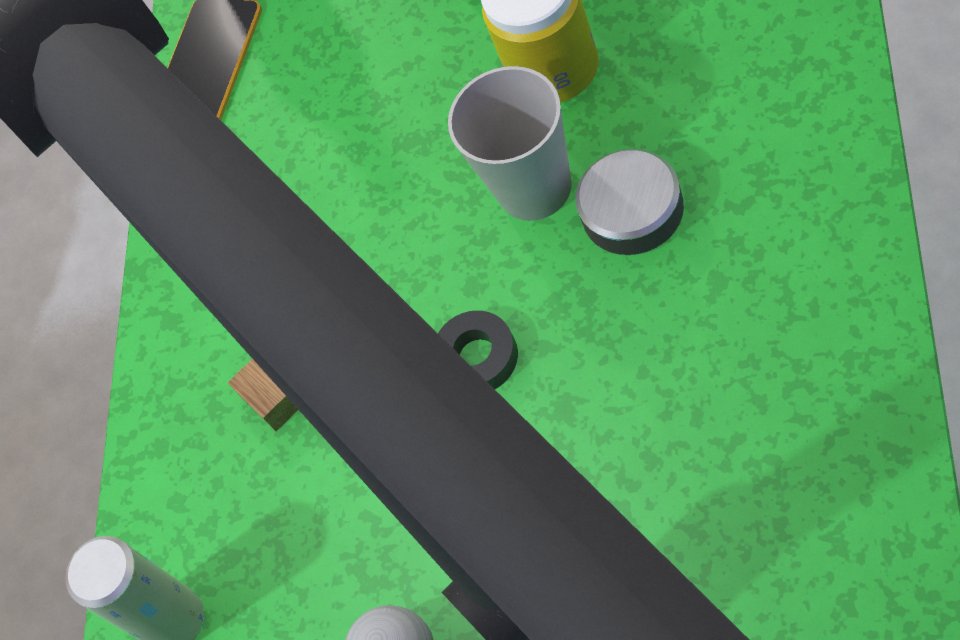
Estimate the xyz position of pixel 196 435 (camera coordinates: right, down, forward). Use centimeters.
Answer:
(-23.6, 9.6, 129.6)

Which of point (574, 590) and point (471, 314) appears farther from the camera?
point (471, 314)

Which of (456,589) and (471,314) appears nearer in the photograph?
(456,589)

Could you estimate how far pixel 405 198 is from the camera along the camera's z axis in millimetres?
1349

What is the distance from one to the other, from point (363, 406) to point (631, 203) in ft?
2.564

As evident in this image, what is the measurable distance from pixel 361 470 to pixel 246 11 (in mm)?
757

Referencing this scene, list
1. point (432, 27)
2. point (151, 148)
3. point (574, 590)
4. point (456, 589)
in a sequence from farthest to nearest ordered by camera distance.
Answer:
point (432, 27) > point (456, 589) > point (151, 148) > point (574, 590)

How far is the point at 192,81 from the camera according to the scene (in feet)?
4.784

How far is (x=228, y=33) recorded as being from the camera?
58.02 inches

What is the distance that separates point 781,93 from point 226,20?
53.4 cm

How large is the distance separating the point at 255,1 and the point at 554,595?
111.7cm

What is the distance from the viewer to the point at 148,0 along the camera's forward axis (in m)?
2.583

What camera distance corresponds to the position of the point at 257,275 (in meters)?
0.515

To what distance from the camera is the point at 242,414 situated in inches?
50.94

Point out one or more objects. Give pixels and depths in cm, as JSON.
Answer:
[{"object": "phone", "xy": [214, 48], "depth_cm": 147.0}]

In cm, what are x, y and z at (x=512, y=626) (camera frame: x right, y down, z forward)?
(2.1, 19.8, 100.7)

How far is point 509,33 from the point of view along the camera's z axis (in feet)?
4.174

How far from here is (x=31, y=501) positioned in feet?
7.242
